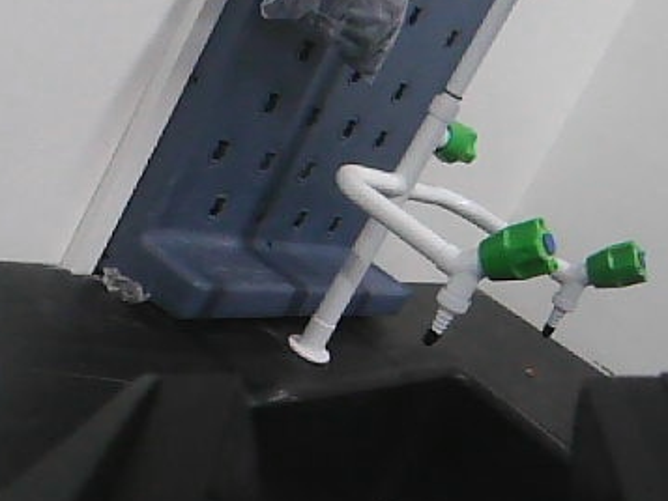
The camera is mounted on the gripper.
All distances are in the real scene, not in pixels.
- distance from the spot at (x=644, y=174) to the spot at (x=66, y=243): 0.925m
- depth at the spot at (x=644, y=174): 1.387m
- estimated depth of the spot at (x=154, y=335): 0.766m
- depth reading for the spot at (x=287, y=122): 0.885m
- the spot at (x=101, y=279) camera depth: 0.812m
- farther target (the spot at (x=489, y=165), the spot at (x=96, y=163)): the spot at (x=489, y=165)
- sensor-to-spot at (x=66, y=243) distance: 0.802m
